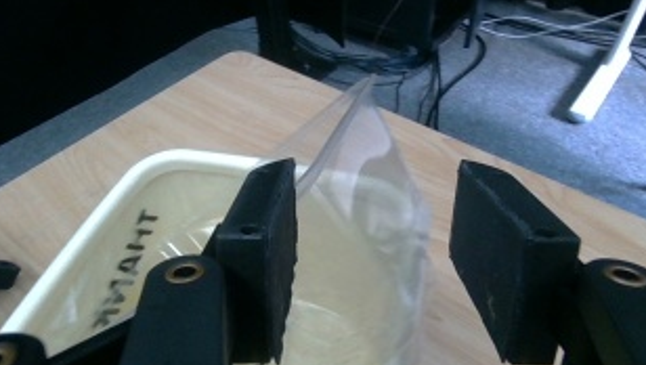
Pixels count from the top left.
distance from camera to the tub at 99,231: 22 cm
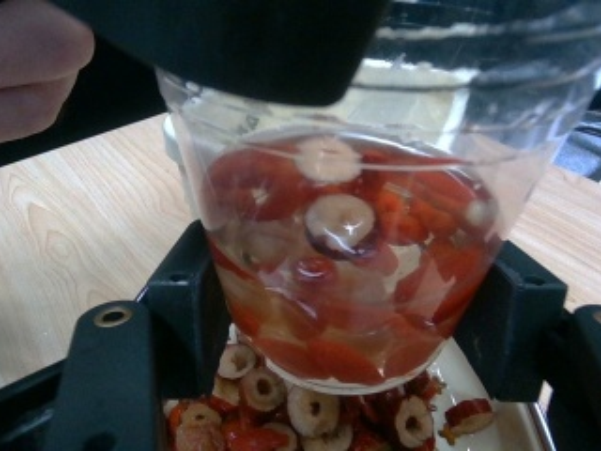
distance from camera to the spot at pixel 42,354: 28 cm
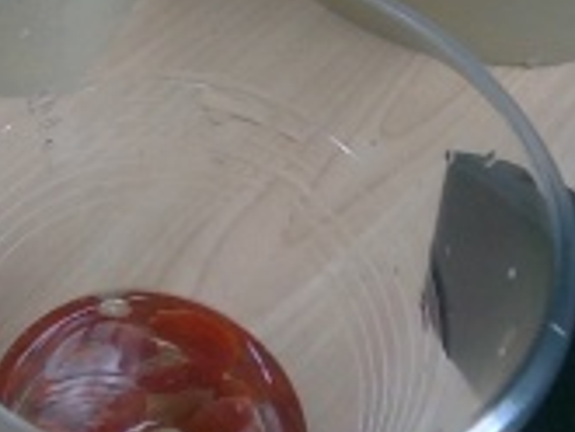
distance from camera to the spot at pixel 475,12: 24 cm
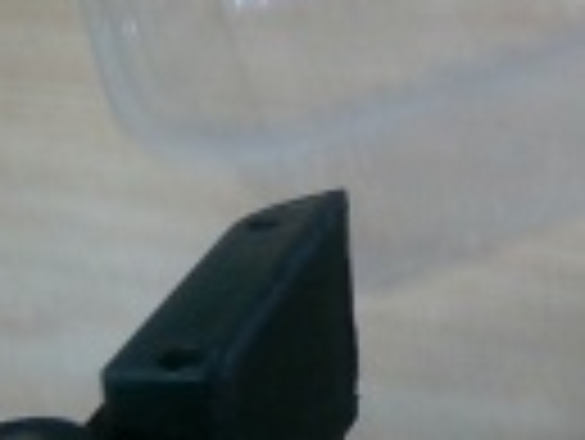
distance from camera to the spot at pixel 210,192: 20 cm
